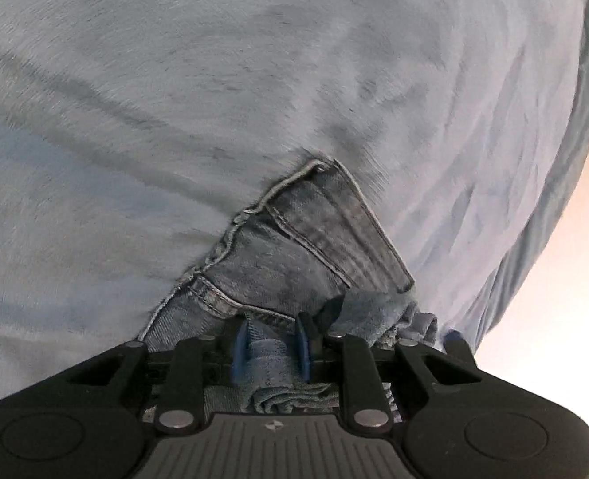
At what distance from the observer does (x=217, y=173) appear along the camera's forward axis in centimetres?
12.8

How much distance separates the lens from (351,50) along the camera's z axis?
13.0 cm

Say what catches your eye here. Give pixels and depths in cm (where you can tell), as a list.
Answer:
- blue bed cover (143,69): 9.2 cm
- jeans (298,247)

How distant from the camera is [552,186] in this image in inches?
28.35

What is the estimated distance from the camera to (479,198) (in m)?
0.272

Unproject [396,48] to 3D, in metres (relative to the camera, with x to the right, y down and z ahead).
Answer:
(0.053, -0.096, 0.141)

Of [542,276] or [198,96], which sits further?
[542,276]

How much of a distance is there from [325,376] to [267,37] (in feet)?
0.397

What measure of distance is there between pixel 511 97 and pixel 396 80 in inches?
6.19

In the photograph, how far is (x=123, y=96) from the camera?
9.3cm

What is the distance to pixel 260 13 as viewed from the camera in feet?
0.336

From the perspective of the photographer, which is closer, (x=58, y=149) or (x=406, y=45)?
(x=58, y=149)

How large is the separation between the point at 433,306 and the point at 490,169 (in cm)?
16.5

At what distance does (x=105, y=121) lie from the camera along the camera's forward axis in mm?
93

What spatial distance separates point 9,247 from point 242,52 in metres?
0.116

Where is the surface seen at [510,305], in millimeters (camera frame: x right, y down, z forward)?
(689, 205, 875)

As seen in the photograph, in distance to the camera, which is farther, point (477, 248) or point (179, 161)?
point (477, 248)

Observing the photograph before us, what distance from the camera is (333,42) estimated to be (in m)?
0.124
